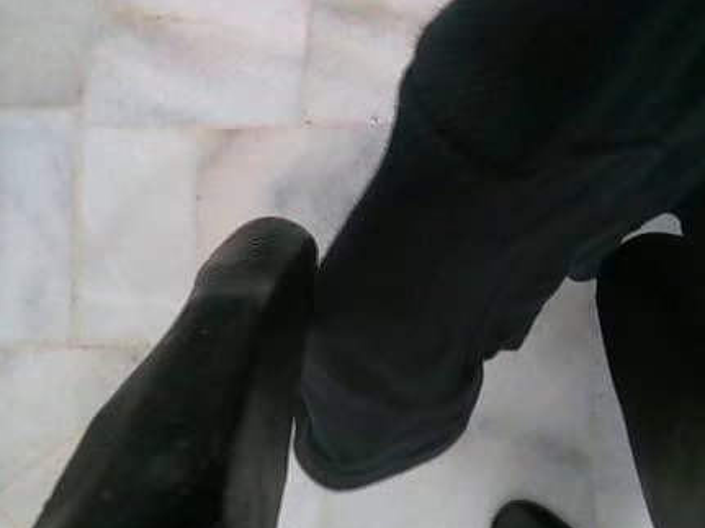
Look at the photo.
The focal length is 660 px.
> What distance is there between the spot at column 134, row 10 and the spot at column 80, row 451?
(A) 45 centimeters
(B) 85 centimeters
B
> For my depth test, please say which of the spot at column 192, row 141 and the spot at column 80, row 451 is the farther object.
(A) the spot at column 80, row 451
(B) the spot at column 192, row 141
B
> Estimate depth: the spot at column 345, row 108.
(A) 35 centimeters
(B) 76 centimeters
B
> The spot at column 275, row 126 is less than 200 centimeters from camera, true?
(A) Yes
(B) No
A
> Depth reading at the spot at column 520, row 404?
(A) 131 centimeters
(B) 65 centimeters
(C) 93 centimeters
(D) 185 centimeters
B
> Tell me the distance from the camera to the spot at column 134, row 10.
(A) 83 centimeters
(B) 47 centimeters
A
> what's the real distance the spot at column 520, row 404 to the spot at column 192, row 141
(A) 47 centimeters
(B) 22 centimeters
A
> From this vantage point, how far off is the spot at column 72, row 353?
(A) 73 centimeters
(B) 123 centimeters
A
